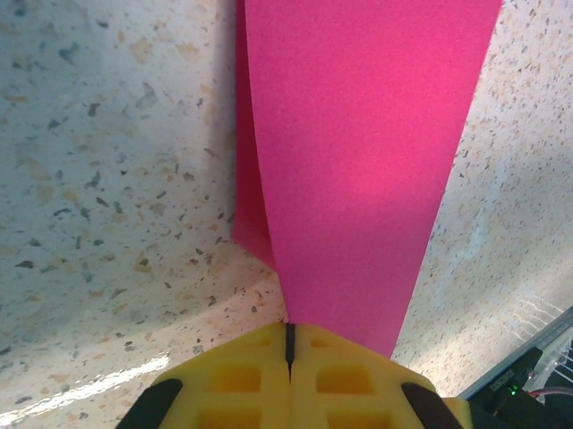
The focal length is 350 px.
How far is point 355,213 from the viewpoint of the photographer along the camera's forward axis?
11.5 centimetres

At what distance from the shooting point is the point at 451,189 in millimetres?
153

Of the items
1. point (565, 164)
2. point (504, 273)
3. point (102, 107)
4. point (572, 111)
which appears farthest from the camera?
point (504, 273)

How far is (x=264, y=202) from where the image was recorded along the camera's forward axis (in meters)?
0.089

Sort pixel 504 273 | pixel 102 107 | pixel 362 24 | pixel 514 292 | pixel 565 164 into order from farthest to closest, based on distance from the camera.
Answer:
pixel 514 292 > pixel 504 273 > pixel 565 164 > pixel 362 24 > pixel 102 107

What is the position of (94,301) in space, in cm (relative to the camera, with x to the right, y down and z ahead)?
(-4.5, 2.1, 8.1)

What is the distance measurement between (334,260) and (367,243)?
0.054 ft

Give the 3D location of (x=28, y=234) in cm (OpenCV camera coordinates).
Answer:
(-5.1, 0.4, 6.8)

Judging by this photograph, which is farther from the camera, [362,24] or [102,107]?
[362,24]

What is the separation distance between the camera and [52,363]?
0.082m

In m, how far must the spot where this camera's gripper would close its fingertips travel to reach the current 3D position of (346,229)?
0.041

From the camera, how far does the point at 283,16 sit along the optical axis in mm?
76

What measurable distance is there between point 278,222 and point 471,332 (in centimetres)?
23.3

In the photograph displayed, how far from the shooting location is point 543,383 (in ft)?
2.022

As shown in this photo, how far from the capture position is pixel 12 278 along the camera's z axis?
69 mm

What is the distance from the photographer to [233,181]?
0.291 ft

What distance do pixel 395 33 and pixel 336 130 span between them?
0.102 feet

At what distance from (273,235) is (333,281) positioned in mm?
37

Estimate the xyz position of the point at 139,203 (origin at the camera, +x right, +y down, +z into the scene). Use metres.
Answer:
(-0.033, -0.002, 0.078)

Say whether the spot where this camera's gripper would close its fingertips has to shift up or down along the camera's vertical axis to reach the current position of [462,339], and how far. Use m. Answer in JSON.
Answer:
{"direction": "down", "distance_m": 0.058}

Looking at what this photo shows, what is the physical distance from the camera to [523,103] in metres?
0.157

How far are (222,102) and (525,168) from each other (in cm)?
18.3

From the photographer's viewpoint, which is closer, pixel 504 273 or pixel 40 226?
pixel 40 226

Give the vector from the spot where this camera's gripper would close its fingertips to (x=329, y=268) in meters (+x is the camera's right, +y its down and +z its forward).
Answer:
(0.013, -0.016, 0.024)

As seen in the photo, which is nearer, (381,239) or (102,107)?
(102,107)

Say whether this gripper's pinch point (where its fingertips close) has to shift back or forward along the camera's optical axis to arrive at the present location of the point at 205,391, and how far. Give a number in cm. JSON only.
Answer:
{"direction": "back", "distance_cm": 3.3}

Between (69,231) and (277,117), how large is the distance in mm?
52
